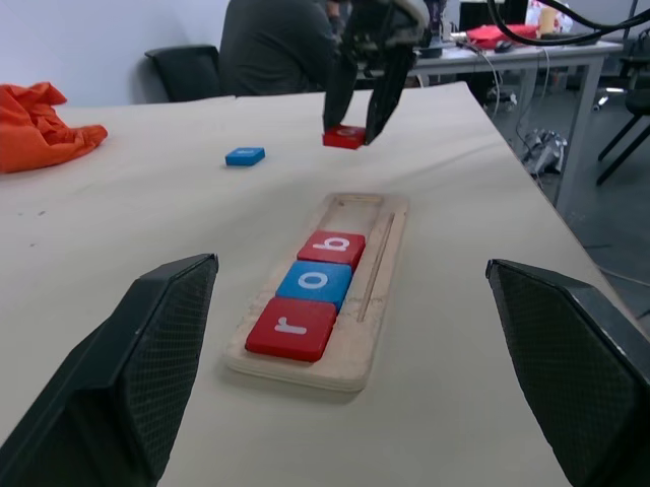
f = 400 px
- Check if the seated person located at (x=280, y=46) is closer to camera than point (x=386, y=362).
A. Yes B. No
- B.
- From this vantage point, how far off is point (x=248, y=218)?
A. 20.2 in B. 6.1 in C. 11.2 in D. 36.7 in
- C.
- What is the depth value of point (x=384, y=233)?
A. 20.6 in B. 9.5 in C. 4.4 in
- B.
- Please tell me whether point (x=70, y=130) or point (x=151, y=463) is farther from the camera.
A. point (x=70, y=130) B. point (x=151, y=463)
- A.
